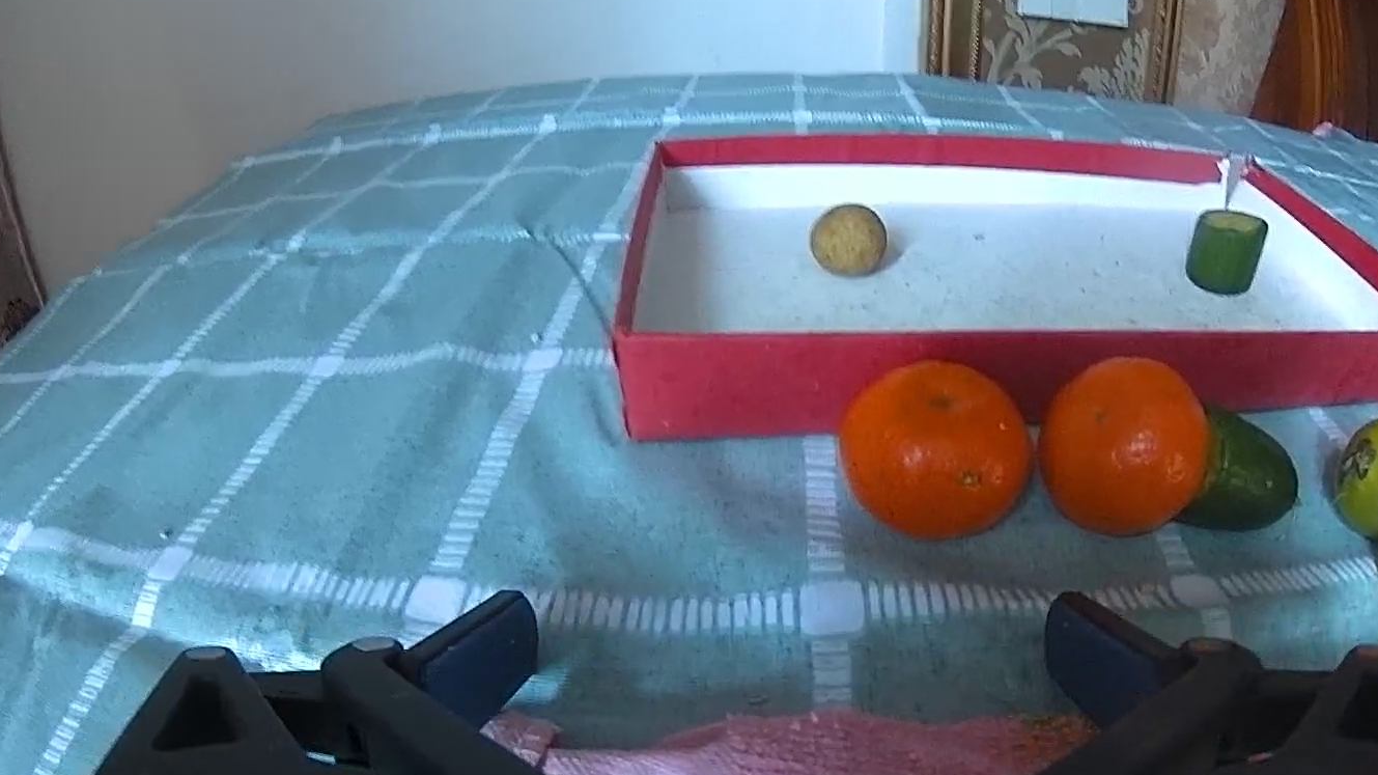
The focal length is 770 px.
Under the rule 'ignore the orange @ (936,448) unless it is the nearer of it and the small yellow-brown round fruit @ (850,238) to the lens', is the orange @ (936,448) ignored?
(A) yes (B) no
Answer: (B) no
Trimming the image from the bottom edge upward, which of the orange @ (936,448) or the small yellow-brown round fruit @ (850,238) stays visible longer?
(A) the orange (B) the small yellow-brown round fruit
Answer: (B) the small yellow-brown round fruit
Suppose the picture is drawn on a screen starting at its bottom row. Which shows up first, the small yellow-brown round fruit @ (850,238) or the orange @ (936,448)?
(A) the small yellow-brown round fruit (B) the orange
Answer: (B) the orange
